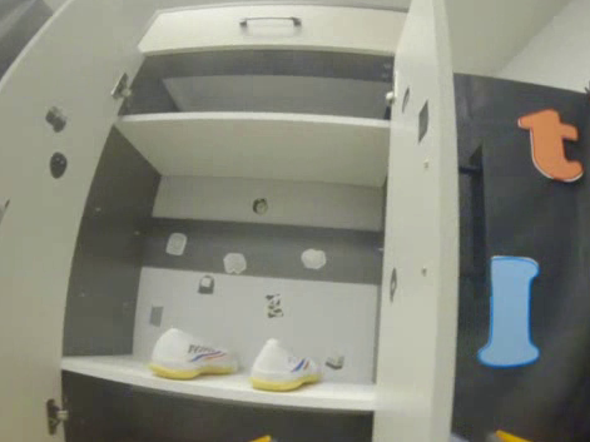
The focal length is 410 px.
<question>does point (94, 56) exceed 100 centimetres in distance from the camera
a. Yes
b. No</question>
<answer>b. No</answer>
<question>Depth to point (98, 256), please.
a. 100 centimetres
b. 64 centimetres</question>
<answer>b. 64 centimetres</answer>
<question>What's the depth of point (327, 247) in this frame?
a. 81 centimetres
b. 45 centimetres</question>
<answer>a. 81 centimetres</answer>
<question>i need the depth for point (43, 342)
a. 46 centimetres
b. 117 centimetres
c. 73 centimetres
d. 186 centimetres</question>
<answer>a. 46 centimetres</answer>
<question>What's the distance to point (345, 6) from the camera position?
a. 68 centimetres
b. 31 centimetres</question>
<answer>a. 68 centimetres</answer>
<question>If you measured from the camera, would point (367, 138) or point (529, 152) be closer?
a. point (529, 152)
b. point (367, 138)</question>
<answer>b. point (367, 138)</answer>
